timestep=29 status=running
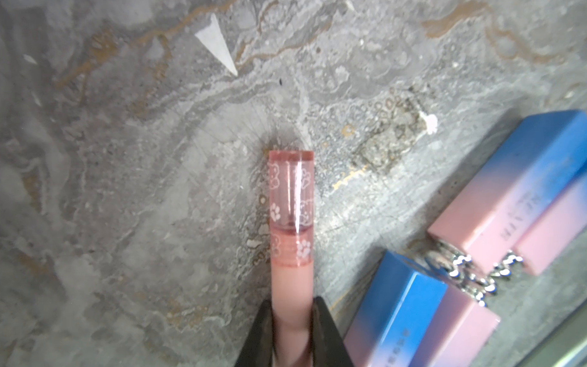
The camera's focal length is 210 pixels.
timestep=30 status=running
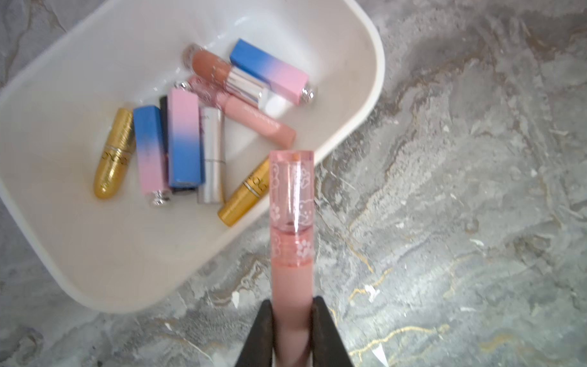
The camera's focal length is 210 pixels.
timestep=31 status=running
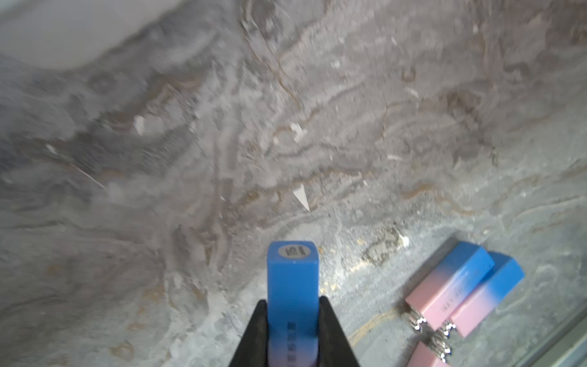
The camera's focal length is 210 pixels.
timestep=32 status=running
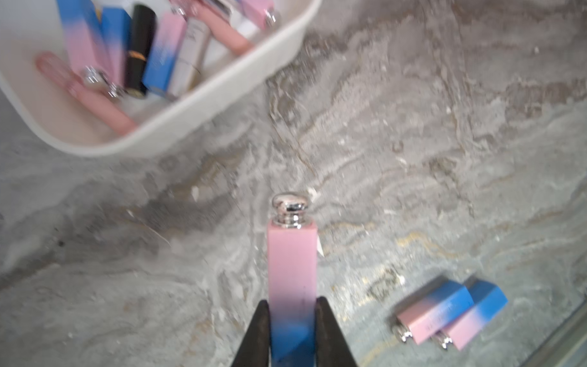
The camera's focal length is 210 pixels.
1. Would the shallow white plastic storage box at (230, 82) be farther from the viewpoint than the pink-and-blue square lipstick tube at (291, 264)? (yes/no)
yes
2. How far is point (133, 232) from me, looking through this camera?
7.8 inches
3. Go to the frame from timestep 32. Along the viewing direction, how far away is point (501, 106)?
9.7 inches
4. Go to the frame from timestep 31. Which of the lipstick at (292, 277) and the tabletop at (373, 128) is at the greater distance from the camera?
the tabletop
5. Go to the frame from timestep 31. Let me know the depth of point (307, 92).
6.7 inches
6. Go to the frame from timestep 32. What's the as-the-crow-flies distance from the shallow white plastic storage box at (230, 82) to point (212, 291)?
6.7 inches
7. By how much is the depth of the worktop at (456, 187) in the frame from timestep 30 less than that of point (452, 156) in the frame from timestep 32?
1.7 inches
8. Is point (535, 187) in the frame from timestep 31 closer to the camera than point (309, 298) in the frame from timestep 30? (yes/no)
no
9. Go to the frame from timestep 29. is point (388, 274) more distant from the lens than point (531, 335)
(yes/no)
no
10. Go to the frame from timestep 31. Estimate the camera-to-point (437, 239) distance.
7.1 inches
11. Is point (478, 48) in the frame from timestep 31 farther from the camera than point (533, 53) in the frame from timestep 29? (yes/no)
yes
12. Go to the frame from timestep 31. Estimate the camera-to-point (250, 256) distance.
6.4 inches
